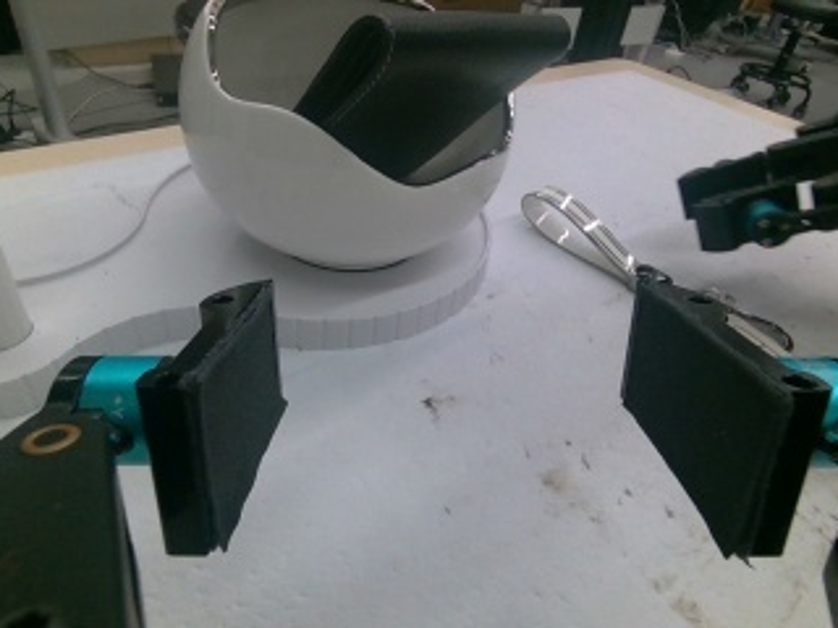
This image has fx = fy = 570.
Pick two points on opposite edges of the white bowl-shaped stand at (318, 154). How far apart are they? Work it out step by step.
True span ≈ 12.1 cm
Endpoints: (181, 109), (482, 208)
Span in pixels = √((482 - 181)² + (208 - 109)²) = 317 px
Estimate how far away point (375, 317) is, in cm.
22.9
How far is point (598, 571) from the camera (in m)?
0.170
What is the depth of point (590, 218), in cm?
30.2
